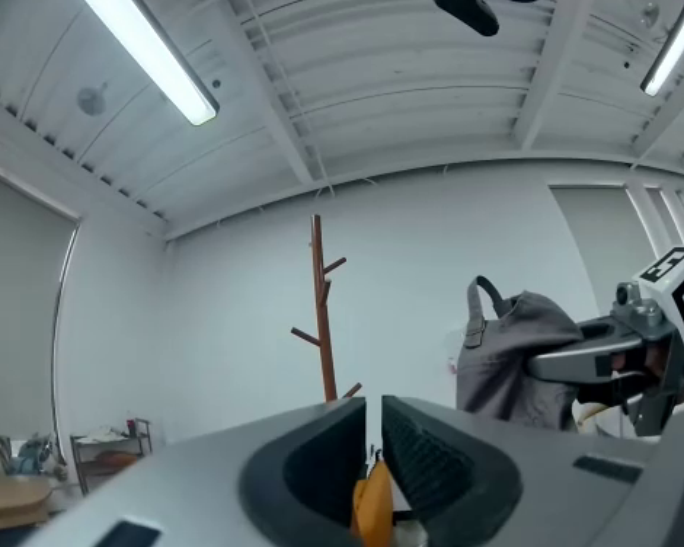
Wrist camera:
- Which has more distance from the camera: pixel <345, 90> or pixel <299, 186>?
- Pixel <299, 186>
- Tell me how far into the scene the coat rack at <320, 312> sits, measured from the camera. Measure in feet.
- 2.0 ft
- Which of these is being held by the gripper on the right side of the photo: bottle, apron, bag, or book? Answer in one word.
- Bag
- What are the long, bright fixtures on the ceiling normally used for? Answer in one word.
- Lighting
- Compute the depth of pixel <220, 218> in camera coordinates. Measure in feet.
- 7.1 ft
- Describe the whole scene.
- The view looks up into a white room with a ribbed ceiling, exposed beams and long lights. A brown wooden stand with short pegs rises in front of the far wall, and a robotic gripper on the right holds a grey fabric item with a strap. Dark-tipped gripper jaws fill the bottom of the view, and a small shelf stands at the lower left.
